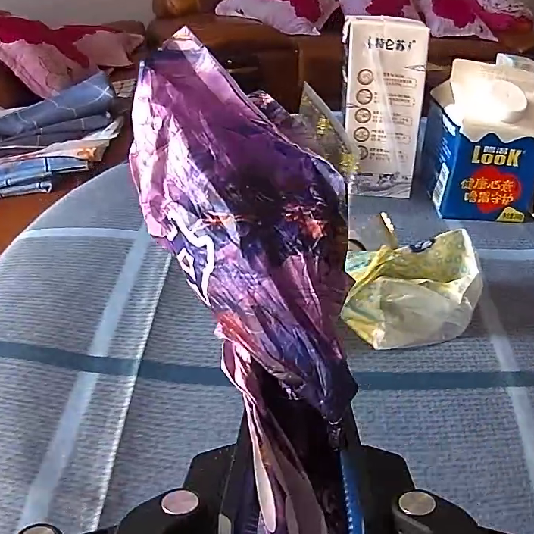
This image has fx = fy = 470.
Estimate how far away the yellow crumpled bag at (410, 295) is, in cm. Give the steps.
Actual span ≈ 5.2 cm
Opposite edges: (399, 246), (422, 346)
Apparent span = √((422 - 399)² + (346 - 246)²) = 103 px
Distance = focal length · actual span / apparent span = 470 · 5.2 / 103 = 23.7 cm
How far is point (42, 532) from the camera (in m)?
0.064
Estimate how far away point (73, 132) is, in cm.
84.4
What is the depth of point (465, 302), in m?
0.221
